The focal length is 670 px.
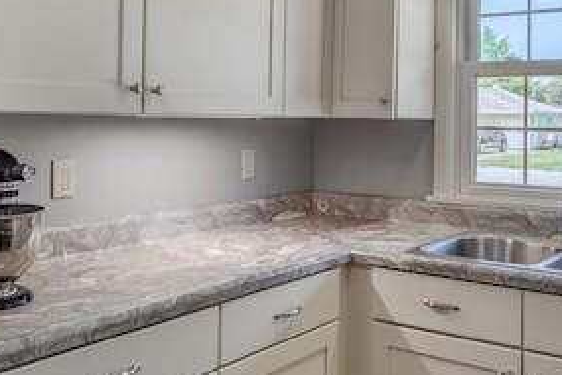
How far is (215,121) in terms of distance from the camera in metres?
2.48

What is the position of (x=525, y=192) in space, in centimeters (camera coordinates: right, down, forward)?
(90, 2, 241)

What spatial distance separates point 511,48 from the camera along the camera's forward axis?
8.01 ft

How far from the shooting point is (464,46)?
8.39ft

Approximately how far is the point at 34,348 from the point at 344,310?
1.03m

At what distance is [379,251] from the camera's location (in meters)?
2.08

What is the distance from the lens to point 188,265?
1885mm

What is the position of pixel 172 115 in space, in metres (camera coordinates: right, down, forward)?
(-0.30, -0.21, 1.93)

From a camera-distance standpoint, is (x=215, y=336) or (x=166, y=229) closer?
(x=215, y=336)

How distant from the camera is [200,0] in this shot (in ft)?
6.47

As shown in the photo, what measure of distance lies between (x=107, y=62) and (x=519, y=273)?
4.00 feet

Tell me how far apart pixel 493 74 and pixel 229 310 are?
1.40 meters

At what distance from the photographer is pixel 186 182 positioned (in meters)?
2.38

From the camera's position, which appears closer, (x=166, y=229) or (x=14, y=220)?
(x=14, y=220)

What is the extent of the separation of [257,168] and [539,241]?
1.09 m

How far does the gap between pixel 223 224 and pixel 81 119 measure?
0.67 m

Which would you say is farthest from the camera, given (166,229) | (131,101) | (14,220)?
(166,229)

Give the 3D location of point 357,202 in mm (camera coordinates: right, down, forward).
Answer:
(326, 57, 2791)

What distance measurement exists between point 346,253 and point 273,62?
0.68 metres

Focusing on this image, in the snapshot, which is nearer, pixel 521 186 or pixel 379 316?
pixel 379 316

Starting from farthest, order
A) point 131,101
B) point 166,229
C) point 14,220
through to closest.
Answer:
point 166,229 → point 131,101 → point 14,220

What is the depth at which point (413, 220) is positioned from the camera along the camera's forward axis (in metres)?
2.64

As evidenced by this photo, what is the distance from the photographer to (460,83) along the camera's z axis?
255 cm
